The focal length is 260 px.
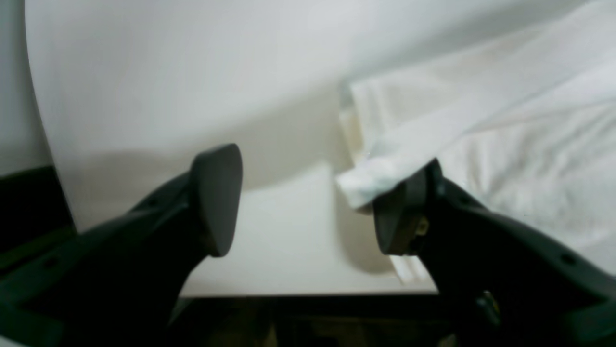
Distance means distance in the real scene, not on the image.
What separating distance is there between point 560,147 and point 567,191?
31 mm

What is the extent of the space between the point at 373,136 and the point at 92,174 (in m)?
0.27

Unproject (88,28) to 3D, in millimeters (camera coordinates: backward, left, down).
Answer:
(-212, 185, -122)

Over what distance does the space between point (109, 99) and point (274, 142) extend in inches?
6.02

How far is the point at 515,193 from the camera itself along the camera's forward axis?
0.589 ft

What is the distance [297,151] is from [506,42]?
154mm

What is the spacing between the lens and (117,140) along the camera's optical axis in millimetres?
234

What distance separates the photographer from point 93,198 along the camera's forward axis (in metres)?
0.26

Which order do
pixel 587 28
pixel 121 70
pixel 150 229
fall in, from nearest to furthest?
pixel 150 229, pixel 587 28, pixel 121 70

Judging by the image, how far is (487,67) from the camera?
0.17 metres

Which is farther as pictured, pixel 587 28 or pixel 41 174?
pixel 41 174

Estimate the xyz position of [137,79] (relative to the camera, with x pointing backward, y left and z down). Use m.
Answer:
(-0.215, 0.145, -0.080)

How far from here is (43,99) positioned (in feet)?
0.79

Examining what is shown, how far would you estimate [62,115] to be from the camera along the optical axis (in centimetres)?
23.9

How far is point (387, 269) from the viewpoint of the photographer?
0.21 m

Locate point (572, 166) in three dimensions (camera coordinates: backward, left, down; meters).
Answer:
(-0.168, -0.170, -0.007)

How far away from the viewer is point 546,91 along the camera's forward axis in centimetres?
15.9

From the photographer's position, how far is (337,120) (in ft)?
0.63

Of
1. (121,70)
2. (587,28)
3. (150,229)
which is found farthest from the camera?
(121,70)

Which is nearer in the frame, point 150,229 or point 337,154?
point 150,229

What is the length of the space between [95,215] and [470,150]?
13.65 inches

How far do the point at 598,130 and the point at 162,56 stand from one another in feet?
1.02
